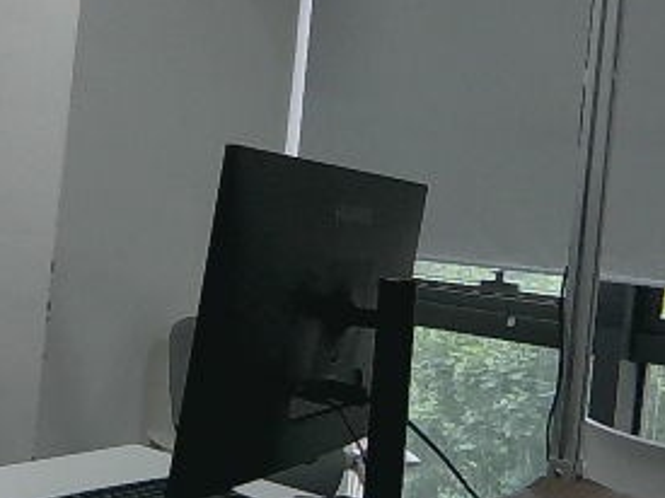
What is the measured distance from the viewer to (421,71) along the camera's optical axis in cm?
279.5

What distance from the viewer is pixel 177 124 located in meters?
2.522

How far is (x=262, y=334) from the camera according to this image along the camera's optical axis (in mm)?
1054

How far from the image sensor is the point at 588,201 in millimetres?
1309

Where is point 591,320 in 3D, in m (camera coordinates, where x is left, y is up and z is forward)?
(-0.302, -0.083, 1.324)

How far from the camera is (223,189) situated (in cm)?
96.5

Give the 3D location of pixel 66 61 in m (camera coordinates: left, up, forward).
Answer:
(0.537, 0.379, 2.242)

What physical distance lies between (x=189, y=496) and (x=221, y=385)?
0.100m

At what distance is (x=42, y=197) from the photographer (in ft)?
7.411

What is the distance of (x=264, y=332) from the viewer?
1058 mm

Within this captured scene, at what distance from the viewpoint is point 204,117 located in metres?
2.602

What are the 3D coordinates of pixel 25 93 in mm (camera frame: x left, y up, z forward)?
(631, 321, 2283)

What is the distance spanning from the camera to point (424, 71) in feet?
9.160
